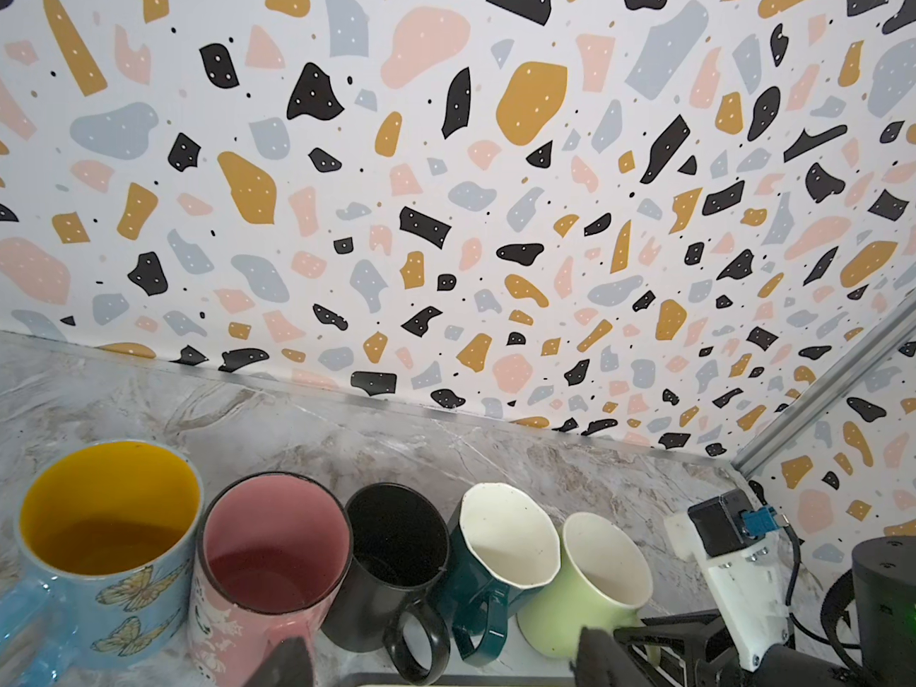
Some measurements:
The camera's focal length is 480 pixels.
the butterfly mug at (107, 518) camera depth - 11.8 inches
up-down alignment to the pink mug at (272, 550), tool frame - 6.5 inches down
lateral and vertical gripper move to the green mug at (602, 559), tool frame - 5.7 inches right and 8.9 inches down
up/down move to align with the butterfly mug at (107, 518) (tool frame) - 4.4 inches down
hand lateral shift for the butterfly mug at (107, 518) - 8.3 inches left
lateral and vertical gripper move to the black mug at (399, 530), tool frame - 1.3 inches left and 6.9 inches down
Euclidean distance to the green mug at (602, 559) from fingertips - 14.5 inches
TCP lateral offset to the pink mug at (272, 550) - 4.8 inches left
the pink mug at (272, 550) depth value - 13.7 inches
